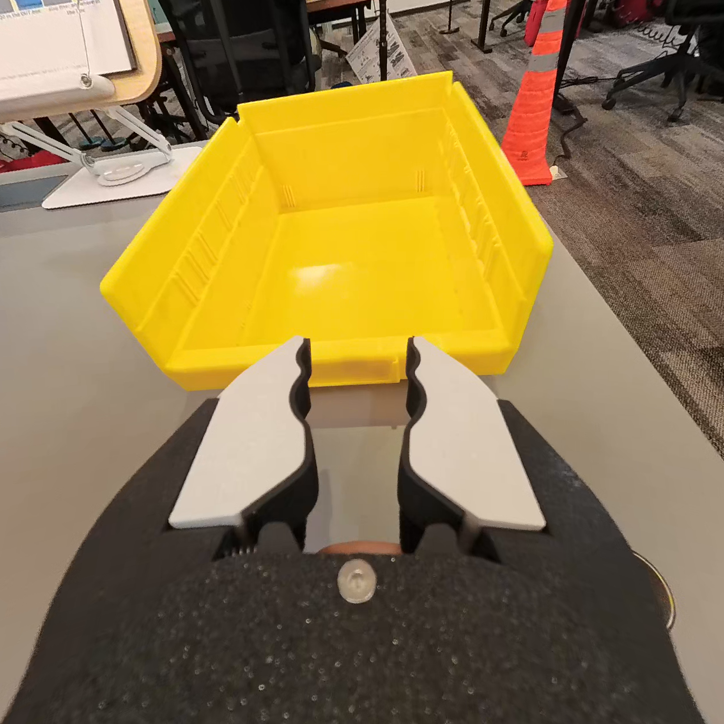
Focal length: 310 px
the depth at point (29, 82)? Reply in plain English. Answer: Point (29, 82) is at a depth of 34.7cm.
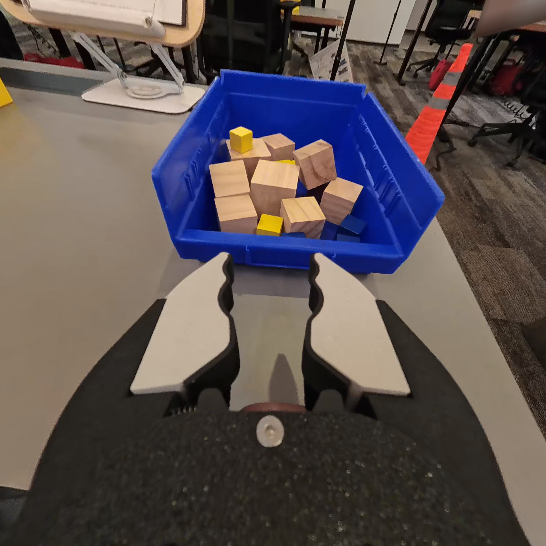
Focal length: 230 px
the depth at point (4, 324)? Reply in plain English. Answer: Point (4, 324) is at a depth of 19.0cm.
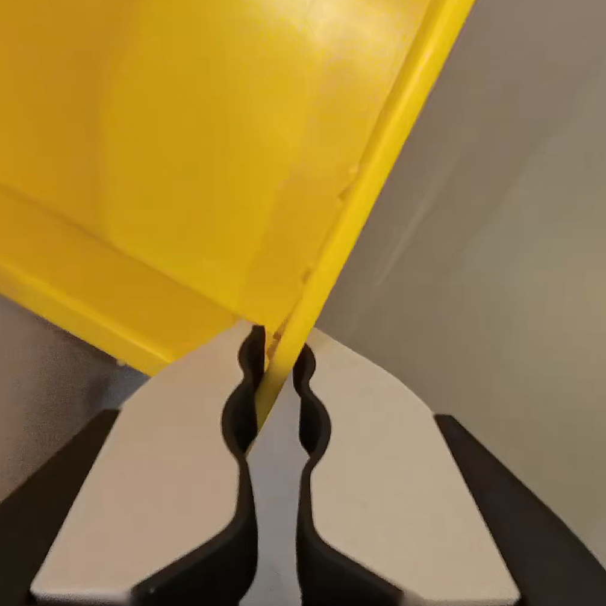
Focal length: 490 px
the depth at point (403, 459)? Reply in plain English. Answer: Point (403, 459) is at a depth of 8.2cm.
